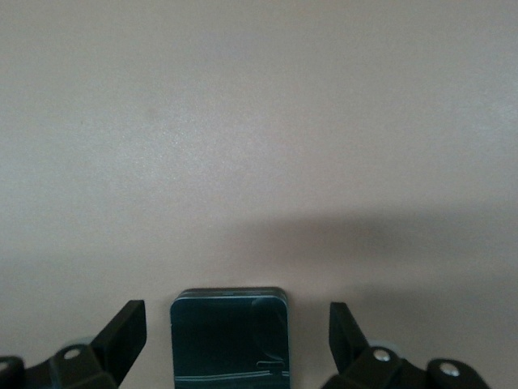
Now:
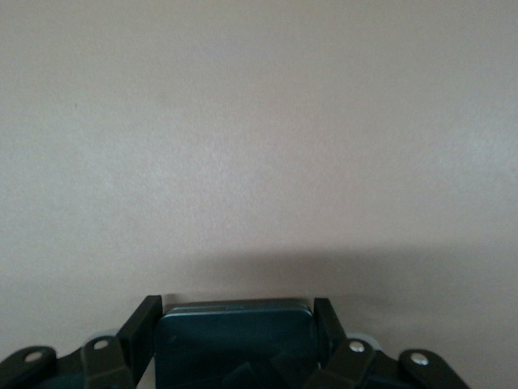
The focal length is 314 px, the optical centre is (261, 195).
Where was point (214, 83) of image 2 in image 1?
[191, 95]
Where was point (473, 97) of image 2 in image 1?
[414, 96]
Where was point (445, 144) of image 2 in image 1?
[389, 139]
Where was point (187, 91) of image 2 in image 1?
[169, 104]
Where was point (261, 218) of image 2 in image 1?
[235, 208]
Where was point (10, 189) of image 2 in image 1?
[36, 193]
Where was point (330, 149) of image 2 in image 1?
[290, 148]
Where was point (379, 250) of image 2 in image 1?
[332, 231]
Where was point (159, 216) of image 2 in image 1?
[154, 210]
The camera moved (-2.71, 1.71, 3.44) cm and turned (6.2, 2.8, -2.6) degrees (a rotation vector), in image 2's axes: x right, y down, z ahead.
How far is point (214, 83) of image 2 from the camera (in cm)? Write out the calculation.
Match in image 1: (191, 95)
Lens distortion: small
With the camera's turn undone = (191, 95) rotated by (-6.2, -2.8, 2.6) degrees = (181, 127)
Disparity in y = 127 − 83 = 44 px
Pixels from centre = 127 − 195 = -68 px
Depth = (focal length × move down − pixels from centre × move ahead) ÷ disparity = (314 × 1.71 − (-68) × 3.44) ÷ 44 = (536.94 − (-233.92)) ÷ 44 = 770.86 ÷ 44 = 17.5 cm
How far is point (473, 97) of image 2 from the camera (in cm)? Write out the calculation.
Match in image 1: (414, 96)
Lens distortion: small
With the camera's turn undone = (414, 96) rotated by (-6.2, -2.8, 2.6) degrees = (395, 140)
Disparity in x = 395 − 473 = -78 px
Pixels from centre = 395 − 261 = 134 px
Depth = (focal length × move right − pixels from centre × move ahead) ÷ disparity = (314 × (-2.71) − 134 × 3.44) ÷ (-78) = (-850.94 − 460.96) ÷ (-78) = -1311.9 ÷ (-78) = 16.8 cm
